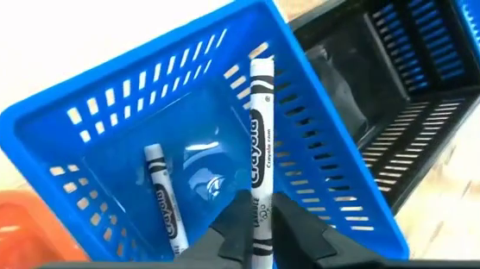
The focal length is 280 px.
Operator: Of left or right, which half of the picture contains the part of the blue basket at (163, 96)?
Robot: left
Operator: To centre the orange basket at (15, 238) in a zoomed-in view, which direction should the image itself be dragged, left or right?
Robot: right
